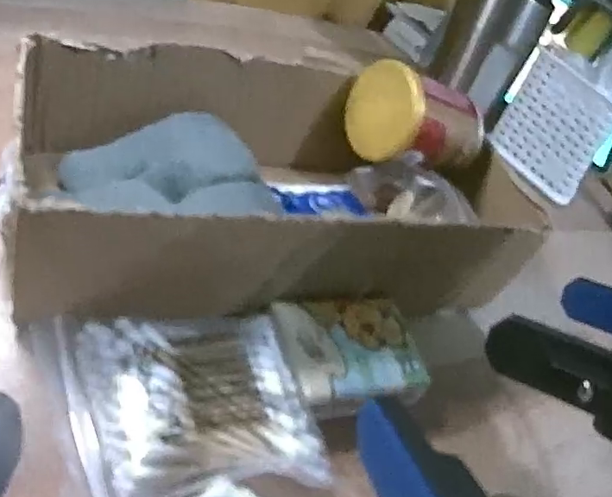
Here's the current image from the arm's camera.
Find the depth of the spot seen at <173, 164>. 23.2 cm or so.
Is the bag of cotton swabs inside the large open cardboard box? No, the bag of cotton swabs is lying outside, in front of the box.
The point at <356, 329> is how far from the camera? Roughly 21.7 cm from the viewpoint.
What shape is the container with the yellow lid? It is a cylinder with a round lid.
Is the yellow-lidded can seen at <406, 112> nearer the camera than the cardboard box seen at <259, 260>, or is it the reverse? The cardboard box is nearer.
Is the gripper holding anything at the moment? The gripper doesn't appear to be holding anything, as there is nothing clasped between its fingers.
